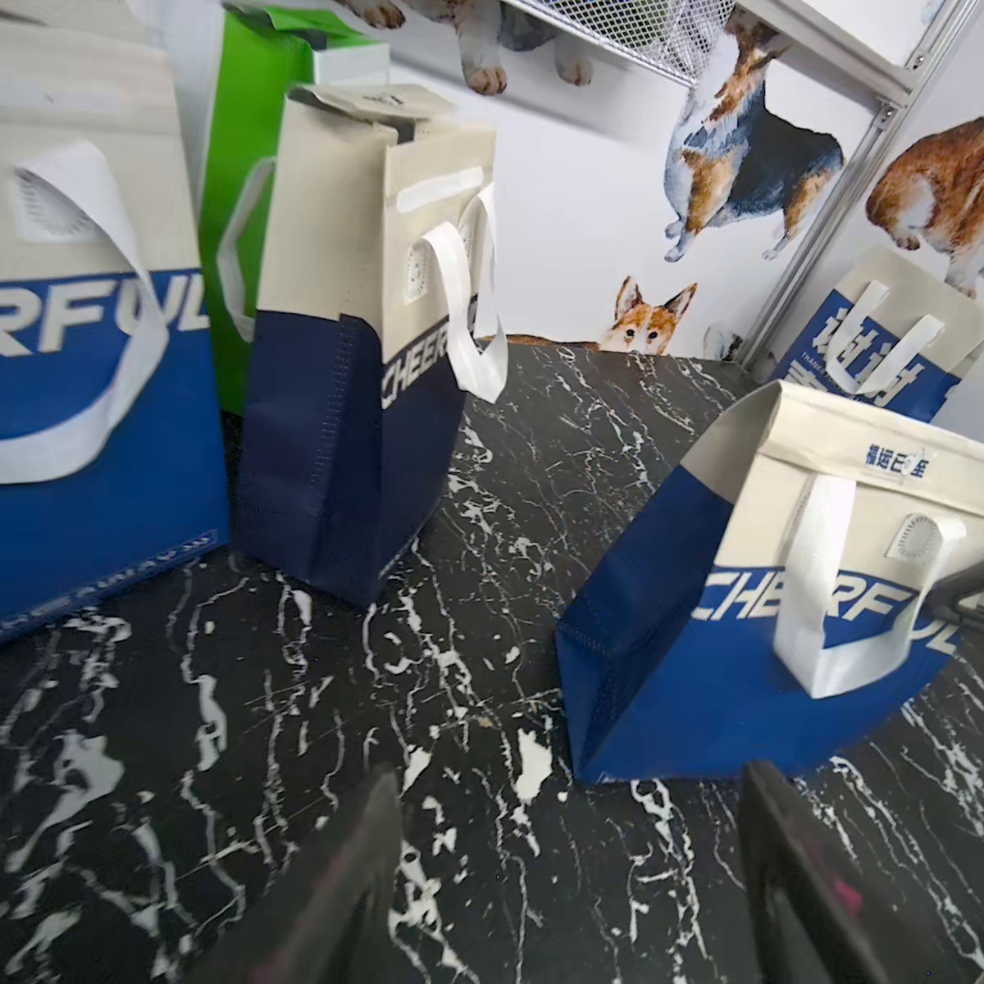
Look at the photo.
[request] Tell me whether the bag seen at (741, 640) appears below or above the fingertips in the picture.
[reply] In the picture, the bag seen at (741, 640) is above the fingertips.
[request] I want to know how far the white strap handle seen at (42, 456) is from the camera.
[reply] I'd say 23.9 cm.
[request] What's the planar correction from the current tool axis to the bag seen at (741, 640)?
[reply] In gripper coordinates, pointing the fingers straight at the bag seen at (741, 640) calls for a shift of 8.8 cm to the right and 11.4 cm down.
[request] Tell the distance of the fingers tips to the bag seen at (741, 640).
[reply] The bag seen at (741, 640) is 21.7 cm away.
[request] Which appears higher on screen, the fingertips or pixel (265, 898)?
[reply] The fingertips are higher in the image.
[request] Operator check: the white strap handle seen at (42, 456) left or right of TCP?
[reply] It's left for the white strap handle seen at (42, 456).
